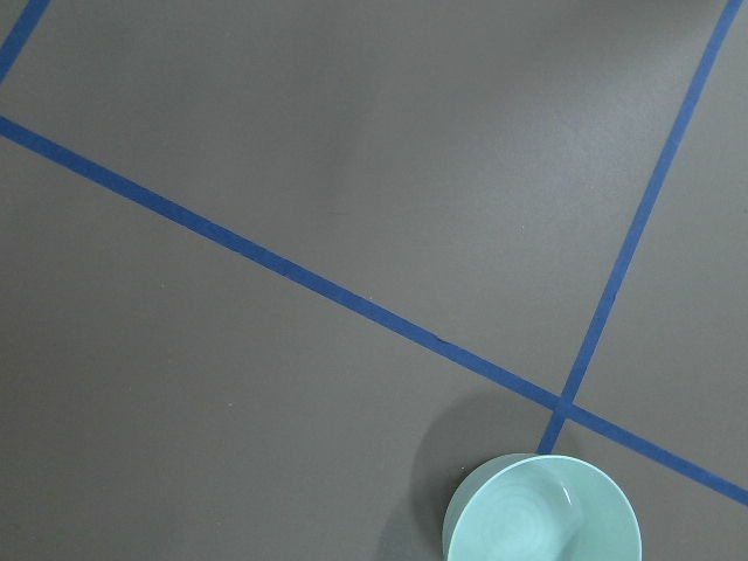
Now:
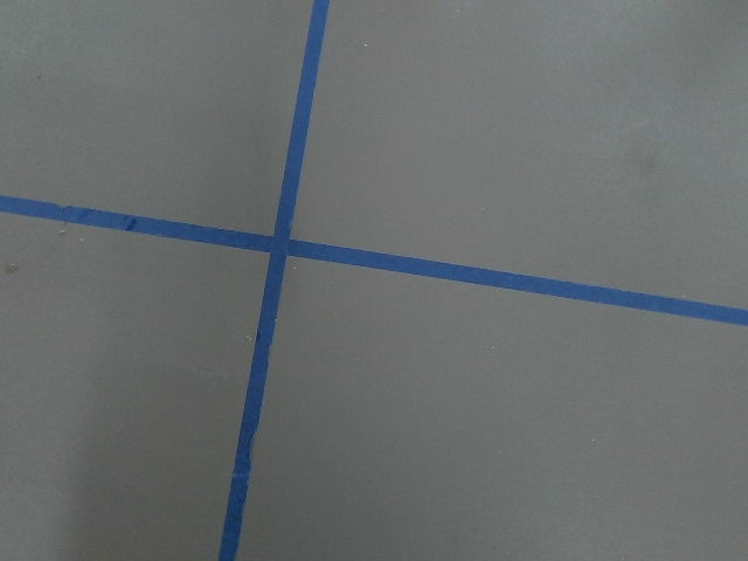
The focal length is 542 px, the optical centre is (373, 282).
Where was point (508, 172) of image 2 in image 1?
[245, 123]
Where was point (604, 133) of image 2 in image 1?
[354, 120]
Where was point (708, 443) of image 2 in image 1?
[343, 441]
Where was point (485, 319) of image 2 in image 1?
[167, 257]
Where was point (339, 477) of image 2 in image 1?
out of view
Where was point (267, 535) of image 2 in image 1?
out of view
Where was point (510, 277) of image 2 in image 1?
[207, 224]
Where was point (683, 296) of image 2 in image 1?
[370, 298]
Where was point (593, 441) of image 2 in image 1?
[231, 405]
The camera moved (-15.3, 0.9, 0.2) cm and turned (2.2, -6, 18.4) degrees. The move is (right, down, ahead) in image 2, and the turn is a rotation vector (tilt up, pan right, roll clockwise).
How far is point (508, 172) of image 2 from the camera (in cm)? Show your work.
Same point in image 1: (245, 123)
Lens distortion: small
With the camera's turn undone = (245, 123) rotated by (-2.2, 6, -18.4) degrees = (265, 186)
Disparity in x = 265 - 508 = -243 px
Pixels from centre = 265 - 373 = -108 px
Depth = (focal length * move right - pixels from centre * move ahead) / disparity = (542 * (-15.3) - (-108) * 0.2) / (-243) = (-8292.6 - (-21.6)) / (-243) = -8271 / (-243) = 34.0 cm
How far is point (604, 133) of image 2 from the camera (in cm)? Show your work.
Same point in image 1: (354, 120)
Lens distortion: small
With the camera's turn undone = (354, 120) rotated by (-2.2, 6, -18.4) degrees = (363, 148)
Disparity in x = 363 - 604 = -241 px
Pixels from centre = 363 - 373 = -10 px
Depth = (focal length * move right - pixels from centre * move ahead) / disparity = (542 * (-15.3) - (-10) * 0.2) / (-241) = (-8292.6 - (-2)) / (-241) = -8290.6 / (-241) = 34.4 cm
